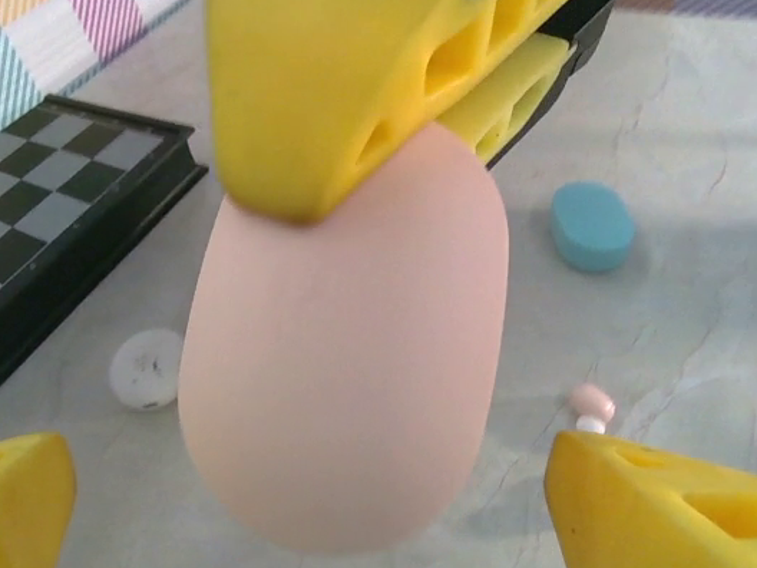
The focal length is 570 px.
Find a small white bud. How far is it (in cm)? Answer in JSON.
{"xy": [148, 369], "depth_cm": 31.9}
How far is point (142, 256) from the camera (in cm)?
41.0
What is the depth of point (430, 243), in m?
0.069
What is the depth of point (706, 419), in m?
0.266
